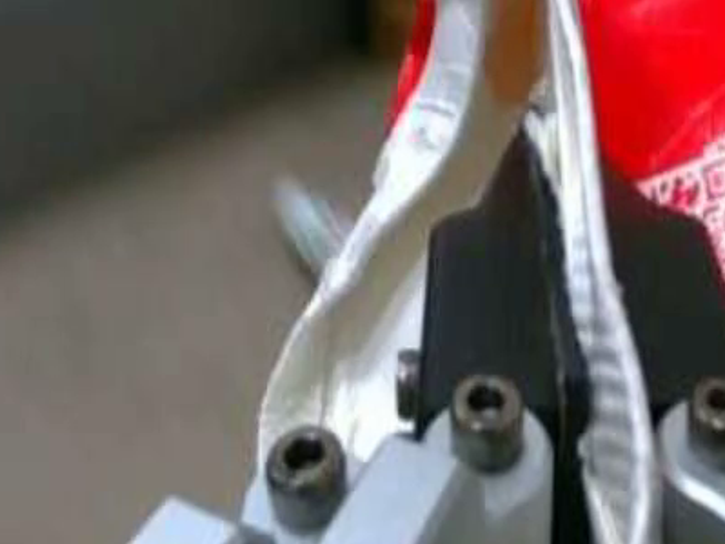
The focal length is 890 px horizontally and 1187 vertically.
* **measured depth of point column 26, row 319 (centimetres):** 75
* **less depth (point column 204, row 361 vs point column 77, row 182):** point column 204, row 361
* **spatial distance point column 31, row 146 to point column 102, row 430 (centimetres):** 35
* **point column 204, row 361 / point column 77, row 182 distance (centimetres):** 31
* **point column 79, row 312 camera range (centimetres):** 75
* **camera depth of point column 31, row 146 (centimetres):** 91
